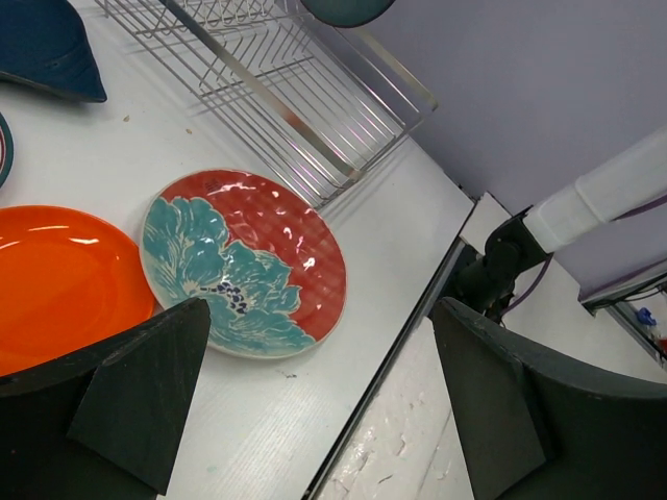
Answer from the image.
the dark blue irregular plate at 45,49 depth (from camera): 40.9 centimeters
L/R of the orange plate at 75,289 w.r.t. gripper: left
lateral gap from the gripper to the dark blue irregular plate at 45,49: left by 28.8 centimeters
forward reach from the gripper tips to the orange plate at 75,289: 10.0 centimeters
